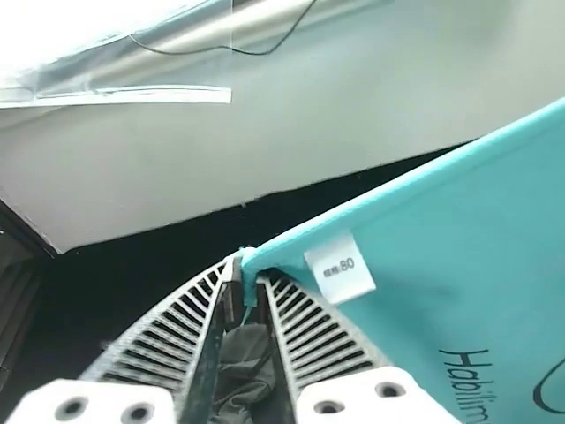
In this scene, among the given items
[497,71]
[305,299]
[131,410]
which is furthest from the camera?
[497,71]

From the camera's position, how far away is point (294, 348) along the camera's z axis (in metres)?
0.092

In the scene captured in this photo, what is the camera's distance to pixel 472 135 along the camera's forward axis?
472 mm

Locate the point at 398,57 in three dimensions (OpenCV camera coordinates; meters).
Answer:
(0.127, -0.150, 0.408)

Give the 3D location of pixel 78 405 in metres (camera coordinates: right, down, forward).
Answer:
(-0.035, 0.035, 0.072)

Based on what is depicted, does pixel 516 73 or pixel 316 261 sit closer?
pixel 316 261

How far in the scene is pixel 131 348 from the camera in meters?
0.089

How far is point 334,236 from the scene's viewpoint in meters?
0.127

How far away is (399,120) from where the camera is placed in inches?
17.80

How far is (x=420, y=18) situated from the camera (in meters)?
0.389

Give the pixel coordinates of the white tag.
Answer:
(337, 275)

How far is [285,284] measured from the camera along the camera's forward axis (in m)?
0.120

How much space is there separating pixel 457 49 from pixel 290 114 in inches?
7.06

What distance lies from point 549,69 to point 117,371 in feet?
1.654

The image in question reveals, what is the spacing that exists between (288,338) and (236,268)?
1.49 inches

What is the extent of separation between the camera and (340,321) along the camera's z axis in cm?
9.8

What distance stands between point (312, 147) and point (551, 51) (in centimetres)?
26.4
